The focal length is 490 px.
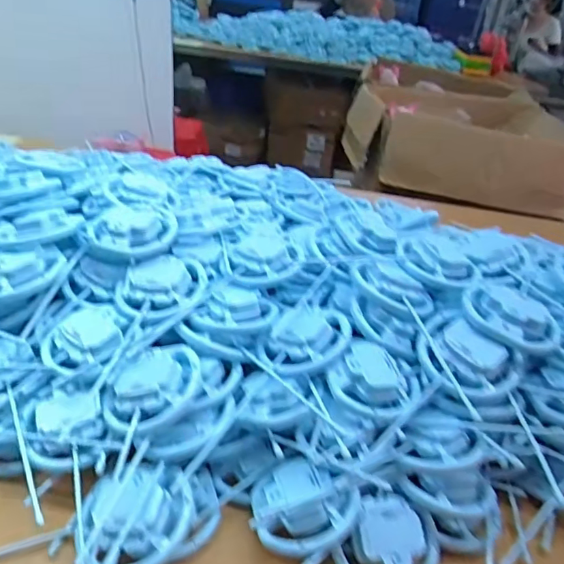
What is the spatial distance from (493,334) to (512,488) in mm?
181

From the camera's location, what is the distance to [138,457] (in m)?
0.45

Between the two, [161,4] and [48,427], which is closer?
[48,427]

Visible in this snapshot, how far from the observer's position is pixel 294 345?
52.4 cm

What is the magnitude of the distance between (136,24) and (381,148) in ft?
3.97

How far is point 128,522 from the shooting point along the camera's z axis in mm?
412

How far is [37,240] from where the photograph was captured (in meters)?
0.59

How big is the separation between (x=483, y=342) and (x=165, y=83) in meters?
2.08

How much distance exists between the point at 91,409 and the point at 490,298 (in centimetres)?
43.4

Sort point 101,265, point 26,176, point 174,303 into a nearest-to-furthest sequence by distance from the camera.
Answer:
point 174,303
point 101,265
point 26,176

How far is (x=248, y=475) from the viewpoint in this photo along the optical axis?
1.651 ft

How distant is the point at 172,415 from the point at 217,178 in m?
0.55

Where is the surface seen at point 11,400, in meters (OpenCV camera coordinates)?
(-0.272, 0.119, 0.495)

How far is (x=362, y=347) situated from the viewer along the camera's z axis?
0.53 metres

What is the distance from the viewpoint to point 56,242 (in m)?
0.61

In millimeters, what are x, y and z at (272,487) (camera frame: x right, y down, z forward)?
(-9, 196, 468)

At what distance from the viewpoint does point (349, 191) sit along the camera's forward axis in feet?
6.19

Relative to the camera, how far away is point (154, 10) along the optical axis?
2.07 metres

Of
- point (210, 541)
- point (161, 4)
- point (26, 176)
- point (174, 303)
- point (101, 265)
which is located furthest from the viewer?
point (161, 4)

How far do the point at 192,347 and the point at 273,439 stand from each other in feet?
0.43

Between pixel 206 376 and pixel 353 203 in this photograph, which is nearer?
pixel 206 376

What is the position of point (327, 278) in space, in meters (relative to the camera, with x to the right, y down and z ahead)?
(0.061, -0.005, 0.650)

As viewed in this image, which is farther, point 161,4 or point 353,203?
point 161,4
